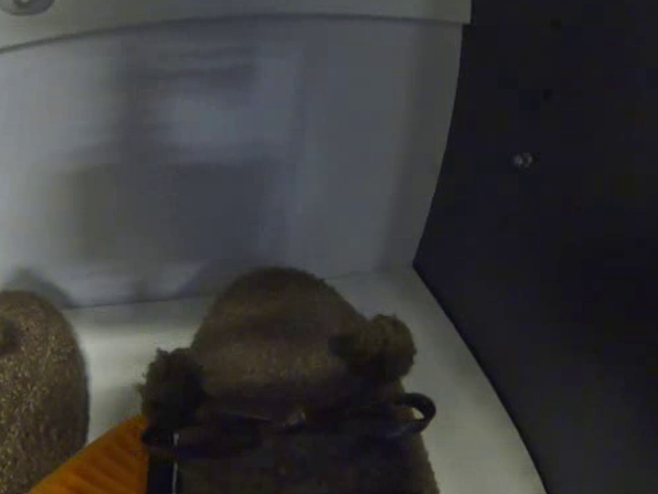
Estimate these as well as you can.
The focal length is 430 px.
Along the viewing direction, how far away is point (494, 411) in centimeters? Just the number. 17.8
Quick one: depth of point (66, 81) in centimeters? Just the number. 12.0
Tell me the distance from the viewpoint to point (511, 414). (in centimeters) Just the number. 17.4
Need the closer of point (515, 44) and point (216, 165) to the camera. point (515, 44)
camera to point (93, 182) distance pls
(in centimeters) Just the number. 15.3
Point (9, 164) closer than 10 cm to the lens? no
